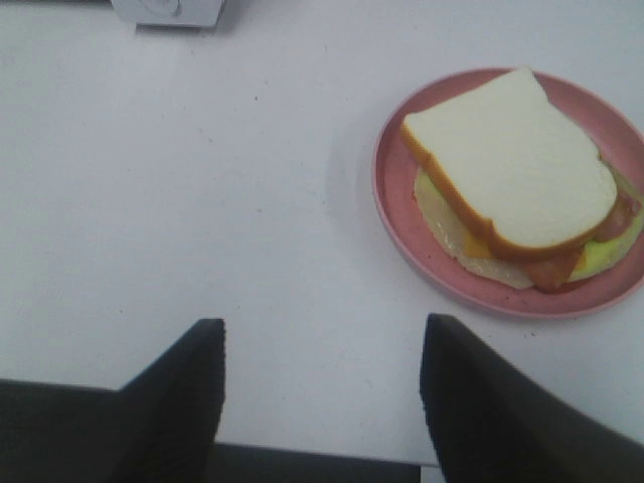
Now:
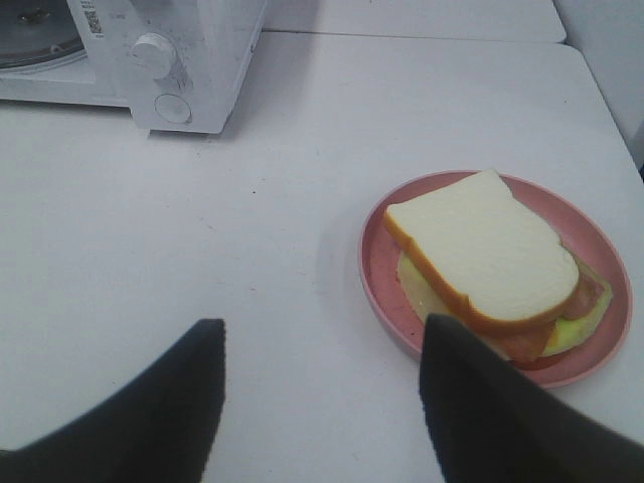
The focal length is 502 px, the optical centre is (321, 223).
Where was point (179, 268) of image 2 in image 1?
[179, 186]
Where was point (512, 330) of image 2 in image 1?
[538, 257]
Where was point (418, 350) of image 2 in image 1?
[432, 276]
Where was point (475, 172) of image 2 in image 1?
[506, 70]
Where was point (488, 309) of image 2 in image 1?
[513, 234]
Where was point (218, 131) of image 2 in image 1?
[212, 23]
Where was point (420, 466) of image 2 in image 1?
hidden
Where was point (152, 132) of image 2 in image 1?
[139, 26]
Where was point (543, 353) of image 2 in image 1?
[570, 278]
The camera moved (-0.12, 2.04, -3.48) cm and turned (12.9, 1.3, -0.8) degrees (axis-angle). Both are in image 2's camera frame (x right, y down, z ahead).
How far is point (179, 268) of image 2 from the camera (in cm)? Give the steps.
Match in image 1: (179, 186)
Lens distortion: small
Without the rotation = (179, 186) rotated by (-12.9, -1.3, 0.8) degrees = (165, 298)
Parallax in y = 298 - 268 = 30 px
Pixels from centre = 298 - 223 = 75 px
Depth = (focal length × move down - pixels from centre × move ahead) / parallax = (502 × 2.04 - 75 × (-3.48)) / 30 = (1024.08 - (-261)) / 30 = 1285.08 / 30 = 42.8 cm
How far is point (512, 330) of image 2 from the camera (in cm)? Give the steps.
Match in image 1: (538, 257)
Lens distortion: small
Without the rotation = (538, 257) rotated by (-12.9, -1.3, 0.8) degrees = (532, 377)
Parallax in y = 377 - 330 = 47 px
Pixels from centre = 377 - 223 = 154 px
Depth = (focal length × move down - pixels from centre × move ahead) / parallax = (502 × 2.04 - 154 × (-3.48)) / 47 = (1024.08 - (-535.92)) / 47 = 1560 / 47 = 33.2 cm
